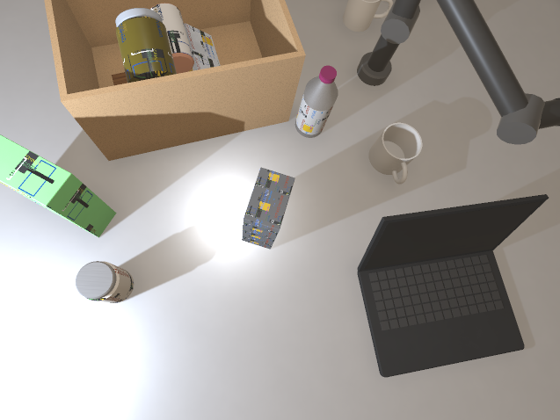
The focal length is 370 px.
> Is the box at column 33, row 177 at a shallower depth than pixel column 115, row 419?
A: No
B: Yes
B
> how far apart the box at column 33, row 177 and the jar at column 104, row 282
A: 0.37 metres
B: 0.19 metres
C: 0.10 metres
B
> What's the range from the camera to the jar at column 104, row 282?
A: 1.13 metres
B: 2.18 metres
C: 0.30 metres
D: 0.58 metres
D
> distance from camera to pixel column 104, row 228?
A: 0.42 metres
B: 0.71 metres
B
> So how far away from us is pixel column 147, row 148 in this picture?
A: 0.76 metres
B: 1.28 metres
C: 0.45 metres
A
